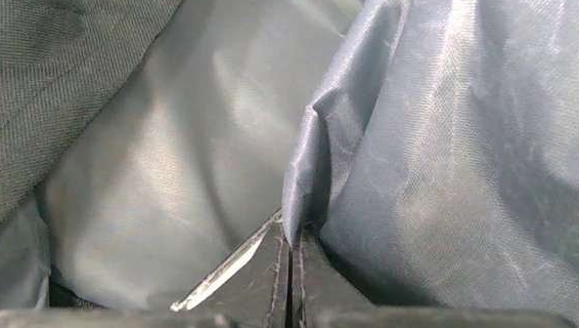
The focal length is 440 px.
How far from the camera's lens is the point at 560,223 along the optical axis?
10.3cm

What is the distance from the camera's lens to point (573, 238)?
0.101 meters

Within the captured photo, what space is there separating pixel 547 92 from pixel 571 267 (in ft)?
0.138

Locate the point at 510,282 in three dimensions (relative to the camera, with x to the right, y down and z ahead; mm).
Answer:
(57, 30, 109)

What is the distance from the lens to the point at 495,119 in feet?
0.377

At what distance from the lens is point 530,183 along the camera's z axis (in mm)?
107

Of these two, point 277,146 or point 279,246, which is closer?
point 279,246

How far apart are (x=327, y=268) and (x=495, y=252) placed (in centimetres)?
4.5

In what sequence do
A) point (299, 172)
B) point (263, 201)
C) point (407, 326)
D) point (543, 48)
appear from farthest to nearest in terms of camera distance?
1. point (263, 201)
2. point (299, 172)
3. point (543, 48)
4. point (407, 326)

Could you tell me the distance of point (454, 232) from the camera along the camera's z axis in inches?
4.60

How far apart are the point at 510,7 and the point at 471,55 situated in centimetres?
1.5

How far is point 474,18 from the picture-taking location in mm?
121

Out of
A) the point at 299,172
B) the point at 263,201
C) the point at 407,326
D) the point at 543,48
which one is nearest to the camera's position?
the point at 407,326

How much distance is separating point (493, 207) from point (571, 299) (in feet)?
0.091

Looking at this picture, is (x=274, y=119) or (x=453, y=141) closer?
(x=453, y=141)

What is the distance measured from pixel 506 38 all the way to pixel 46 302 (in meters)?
0.225

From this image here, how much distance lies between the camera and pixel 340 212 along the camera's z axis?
0.137 m

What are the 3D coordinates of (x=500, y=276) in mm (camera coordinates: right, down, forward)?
(55, 29, 111)

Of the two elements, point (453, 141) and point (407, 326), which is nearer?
point (407, 326)

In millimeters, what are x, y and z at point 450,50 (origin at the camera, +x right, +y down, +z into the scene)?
(45, -31, 123)

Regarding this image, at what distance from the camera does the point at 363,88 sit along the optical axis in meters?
0.140

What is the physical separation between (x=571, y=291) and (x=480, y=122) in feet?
0.155

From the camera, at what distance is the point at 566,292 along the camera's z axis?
0.102 meters
